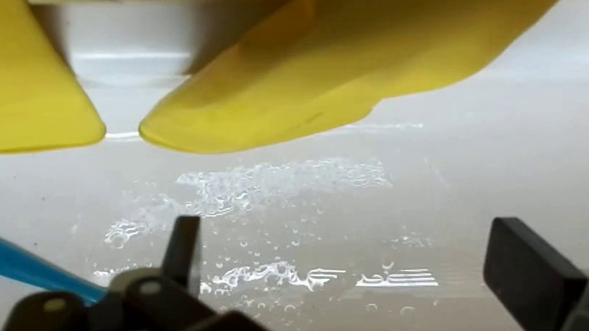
Q: How far is point x=98, y=50 from where the picture was taken? Give it in centimetres.
A: 16.8 cm
Q: How far is point x=109, y=277 from where the picture was taken? Give it in centimetres.
A: 36.0 cm
Q: How far is point x=494, y=304 from where the picture was taken? Give it in centimetres.
A: 41.0 cm
Q: How far is point x=522, y=224 from where the picture was taken? Give it in centimetres.
A: 15.1 cm
Q: How far is point x=587, y=116 from where the picture was taken? Give it in centimetres.
A: 36.6 cm
Q: How far is point x=424, y=196 from where the picture was taken? Give it in centimetres.
A: 37.2 cm
